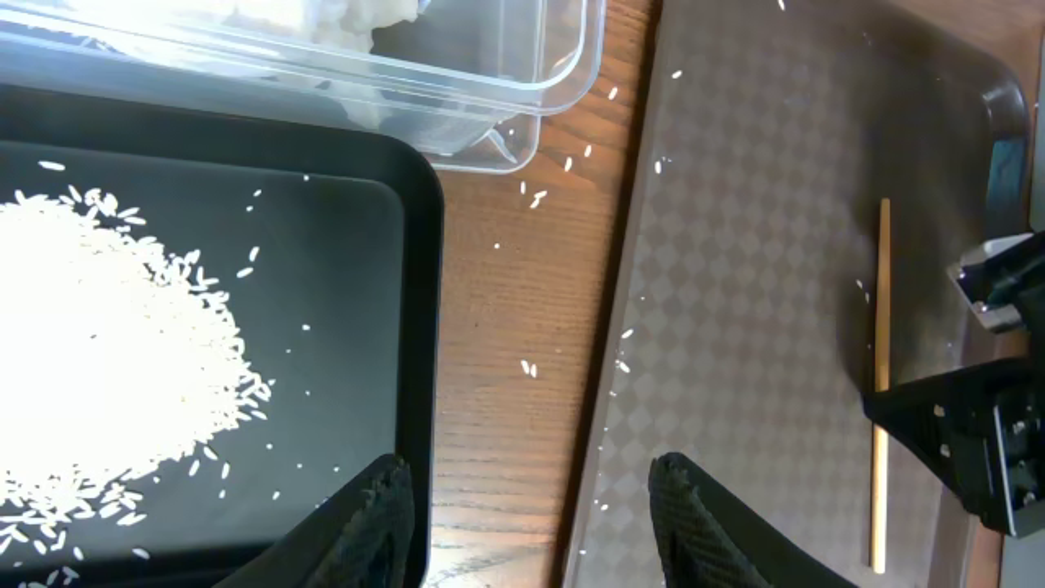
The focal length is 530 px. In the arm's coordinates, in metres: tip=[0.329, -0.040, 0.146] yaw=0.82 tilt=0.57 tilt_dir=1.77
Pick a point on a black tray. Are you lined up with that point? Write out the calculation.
Black tray: pixel (343, 227)
Going straight down, the gripper lands at: (404, 368)
Offset right in the picture ≈ -0.027 m
Offset up in the picture ≈ 0.061 m
Picture right, in the arm's axes = (cos(yaw), sin(yaw)) = (cos(0.82), sin(0.82)) = (0.682, 0.731)
Picture up, in the arm's axes = (-sin(yaw), cos(yaw)) = (-0.731, 0.682)
Move = offset right × picture right + offset up × picture up = -0.027 × (0.682, 0.731) + 0.061 × (-0.731, 0.682) = (-0.063, 0.022) m
New position = tip + move = (0.329, -0.040) + (-0.063, 0.022) = (0.266, -0.018) m
Distance to move = √((-0.063)² + 0.022²) = 0.067 m
Lined up (within 0.02 m)? 0.067 ≥ 0.02, so no
